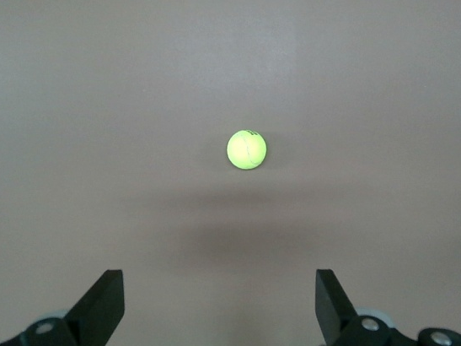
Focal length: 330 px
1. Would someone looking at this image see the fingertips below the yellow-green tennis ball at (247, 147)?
Yes.
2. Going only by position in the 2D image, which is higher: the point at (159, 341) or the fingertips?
The fingertips.
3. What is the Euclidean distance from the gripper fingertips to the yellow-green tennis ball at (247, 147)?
36.9 centimetres.
